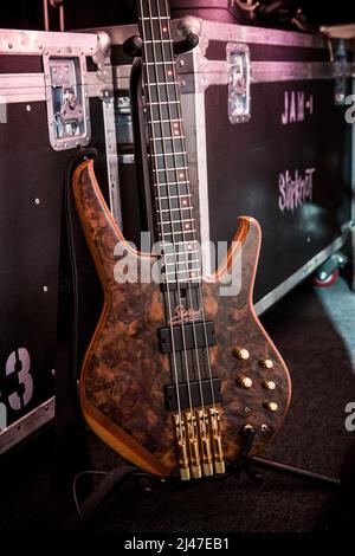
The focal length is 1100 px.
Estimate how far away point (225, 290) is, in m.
1.739
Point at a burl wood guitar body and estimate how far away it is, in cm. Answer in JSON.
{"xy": [142, 363], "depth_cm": 170.9}
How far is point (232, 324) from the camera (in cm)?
174.6
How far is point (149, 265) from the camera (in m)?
1.700
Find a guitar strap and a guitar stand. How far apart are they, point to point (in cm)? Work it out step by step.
Guitar strap: at (66, 383), depth ≈ 172.5 cm
Guitar stand: at (175, 482), depth ≈ 174.1 cm
Offset across the image ≈ 23.2 cm
Depth offset = 174.1 − 172.5 = 1.6 cm
Distance = √(offset across the image² + depth offset²) = √(23.2² + 1.6²) = 23.3 cm
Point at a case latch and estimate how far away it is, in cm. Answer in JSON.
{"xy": [66, 98], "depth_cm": 192.7}
